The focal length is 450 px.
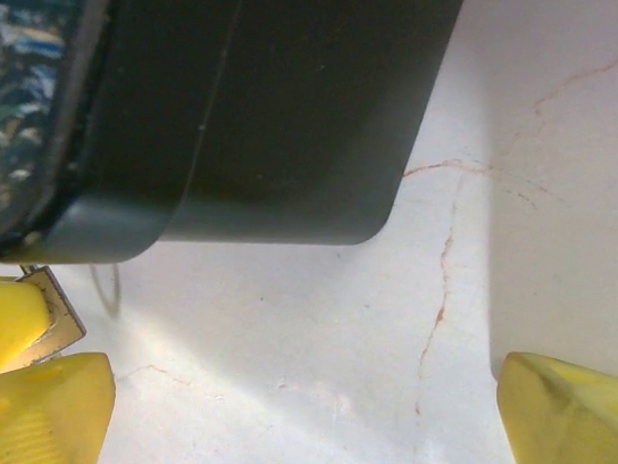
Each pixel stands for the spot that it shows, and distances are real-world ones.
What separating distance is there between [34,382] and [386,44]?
89mm

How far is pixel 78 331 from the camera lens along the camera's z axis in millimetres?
138

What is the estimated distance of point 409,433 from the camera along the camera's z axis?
10.7 centimetres

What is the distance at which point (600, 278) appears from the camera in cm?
8.8

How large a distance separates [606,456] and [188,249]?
4.68 inches

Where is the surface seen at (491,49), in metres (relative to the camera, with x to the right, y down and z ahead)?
(0.041, -0.041, 0.100)

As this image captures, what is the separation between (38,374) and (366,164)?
75 mm

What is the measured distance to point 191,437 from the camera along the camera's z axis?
0.471ft

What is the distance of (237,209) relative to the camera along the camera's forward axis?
0.070 metres

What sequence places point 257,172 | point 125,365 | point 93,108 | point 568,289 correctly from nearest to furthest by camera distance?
point 93,108 < point 257,172 < point 568,289 < point 125,365

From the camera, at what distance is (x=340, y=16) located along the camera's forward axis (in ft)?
0.231

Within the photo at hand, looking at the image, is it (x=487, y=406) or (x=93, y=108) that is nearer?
(x=93, y=108)

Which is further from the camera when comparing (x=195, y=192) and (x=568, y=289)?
(x=568, y=289)

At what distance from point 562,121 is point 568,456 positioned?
2.48 inches

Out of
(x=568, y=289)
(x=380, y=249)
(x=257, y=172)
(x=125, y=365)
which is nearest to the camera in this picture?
(x=257, y=172)

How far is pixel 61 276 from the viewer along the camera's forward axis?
0.608 ft

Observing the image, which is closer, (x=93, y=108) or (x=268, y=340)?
(x=93, y=108)

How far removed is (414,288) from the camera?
107 millimetres

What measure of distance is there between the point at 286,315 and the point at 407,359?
3.6 centimetres

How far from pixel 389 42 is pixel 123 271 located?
5.00 inches

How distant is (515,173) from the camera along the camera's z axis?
9.7 centimetres

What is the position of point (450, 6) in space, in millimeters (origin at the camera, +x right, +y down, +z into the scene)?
(32, -51, 99)

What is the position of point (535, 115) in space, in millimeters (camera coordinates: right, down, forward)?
(48, -25, 95)
